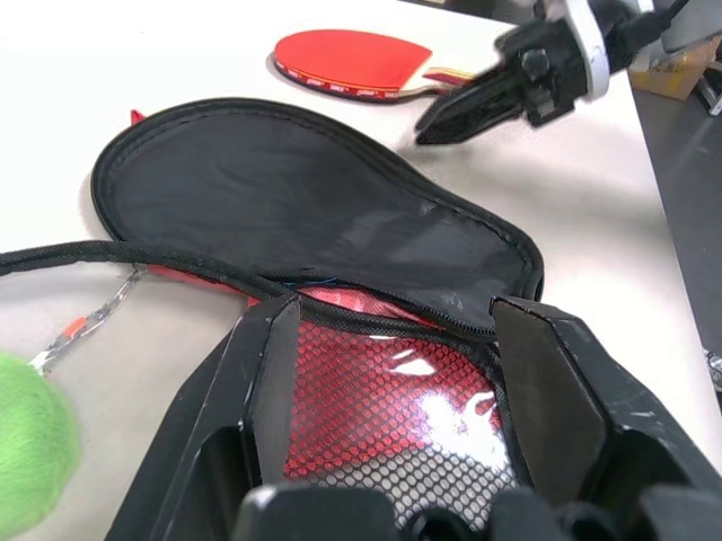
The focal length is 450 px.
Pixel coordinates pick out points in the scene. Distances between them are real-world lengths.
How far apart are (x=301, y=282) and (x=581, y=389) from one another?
15.1cm

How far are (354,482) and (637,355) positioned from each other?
164mm

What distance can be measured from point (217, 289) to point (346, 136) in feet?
0.52

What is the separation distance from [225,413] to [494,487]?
124 mm

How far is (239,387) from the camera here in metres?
0.07

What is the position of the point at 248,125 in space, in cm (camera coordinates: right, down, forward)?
(-8.1, -10.6, 31.9)

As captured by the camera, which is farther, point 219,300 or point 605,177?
point 605,177

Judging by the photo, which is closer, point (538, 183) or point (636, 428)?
point (636, 428)

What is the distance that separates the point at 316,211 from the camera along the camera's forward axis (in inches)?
10.49

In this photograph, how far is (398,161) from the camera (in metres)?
0.30

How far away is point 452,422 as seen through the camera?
0.565ft

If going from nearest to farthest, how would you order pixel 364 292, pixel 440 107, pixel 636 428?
pixel 636 428 < pixel 364 292 < pixel 440 107

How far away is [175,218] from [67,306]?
0.07 meters

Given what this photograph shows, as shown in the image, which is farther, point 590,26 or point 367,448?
point 590,26

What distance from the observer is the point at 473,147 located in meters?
0.36

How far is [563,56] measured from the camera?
0.24 meters

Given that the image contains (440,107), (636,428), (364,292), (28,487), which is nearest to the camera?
(636,428)

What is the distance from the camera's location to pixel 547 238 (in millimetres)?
287

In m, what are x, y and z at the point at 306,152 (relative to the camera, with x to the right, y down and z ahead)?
(-0.038, -0.083, 0.307)

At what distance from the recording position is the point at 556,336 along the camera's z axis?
0.08 meters

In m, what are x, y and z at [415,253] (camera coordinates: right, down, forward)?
(0.030, -0.011, 0.246)

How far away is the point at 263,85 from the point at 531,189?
249mm

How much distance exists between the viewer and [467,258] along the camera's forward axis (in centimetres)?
24.8
